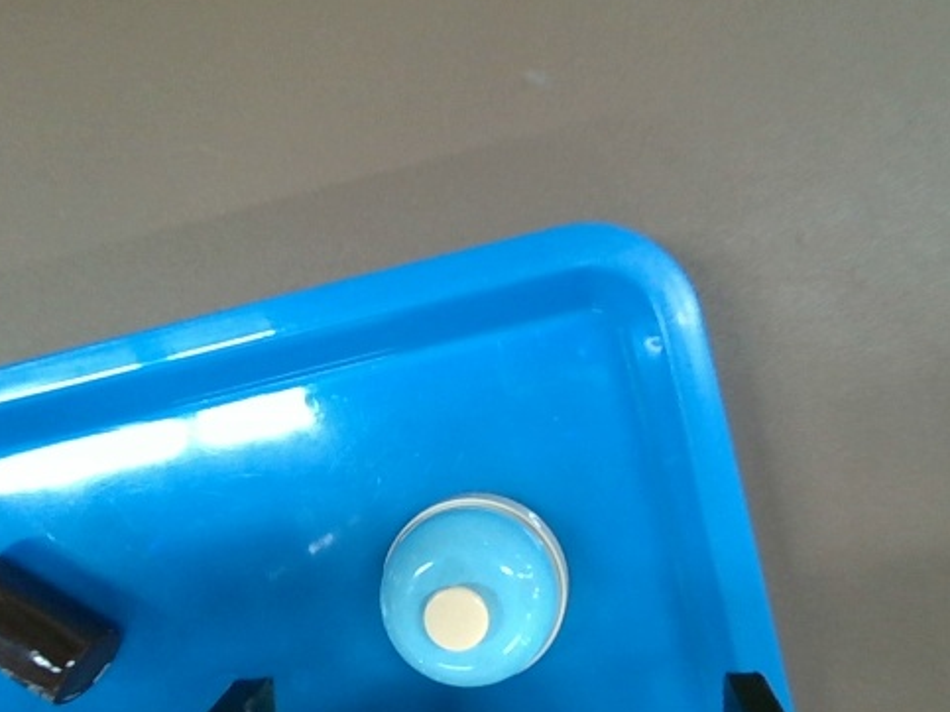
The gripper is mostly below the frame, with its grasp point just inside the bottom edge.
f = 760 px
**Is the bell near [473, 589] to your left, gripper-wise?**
Yes

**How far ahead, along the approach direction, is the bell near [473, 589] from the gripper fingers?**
The forward distance from the fingertips along the approach axis to the bell near [473, 589] is 6.9 cm.

